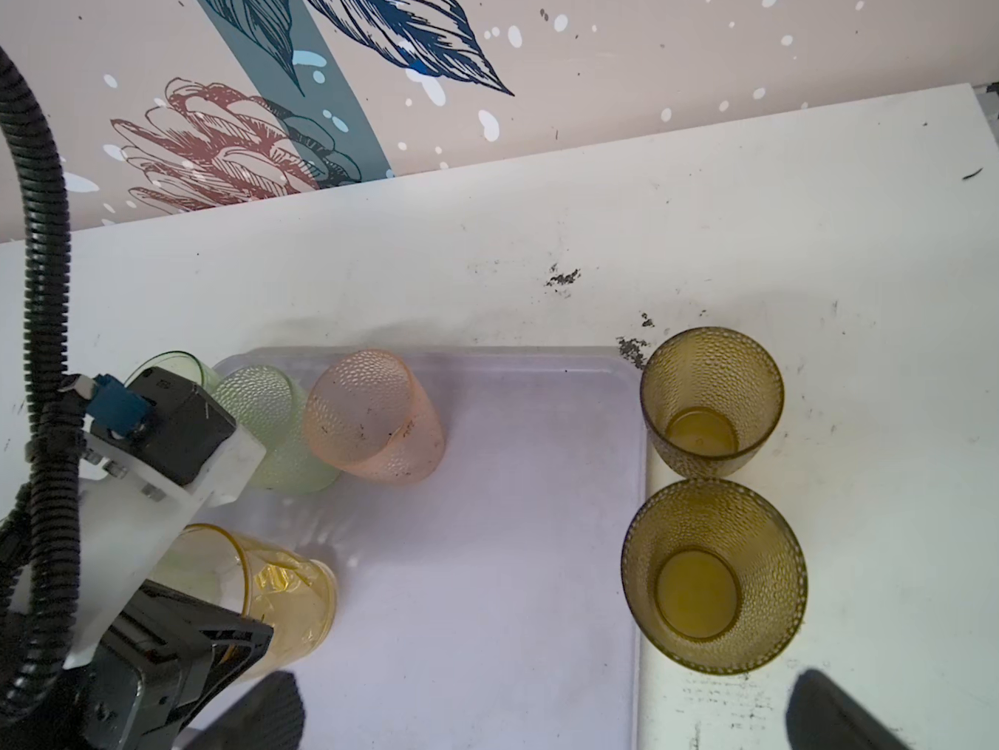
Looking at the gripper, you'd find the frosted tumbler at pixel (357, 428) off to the left in this shot.
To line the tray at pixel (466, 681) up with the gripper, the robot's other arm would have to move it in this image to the right.
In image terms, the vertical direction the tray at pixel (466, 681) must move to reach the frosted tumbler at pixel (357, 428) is up.
